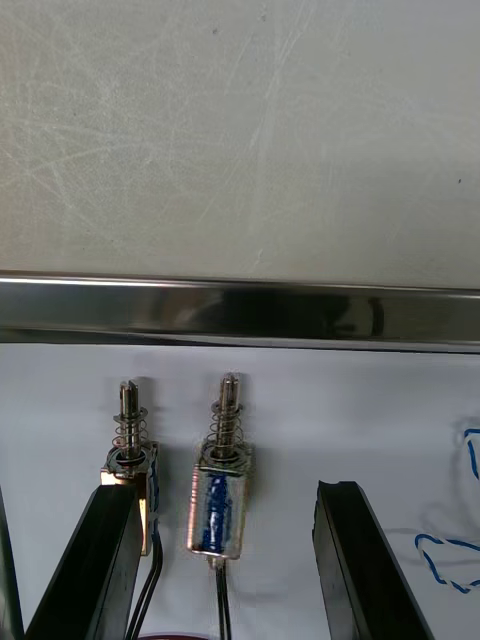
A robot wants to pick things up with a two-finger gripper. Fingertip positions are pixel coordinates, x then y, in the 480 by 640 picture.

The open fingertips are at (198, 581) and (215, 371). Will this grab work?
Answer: Yes

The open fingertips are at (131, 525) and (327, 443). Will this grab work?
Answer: No

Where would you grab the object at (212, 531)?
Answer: [[194, 399], [248, 568]]

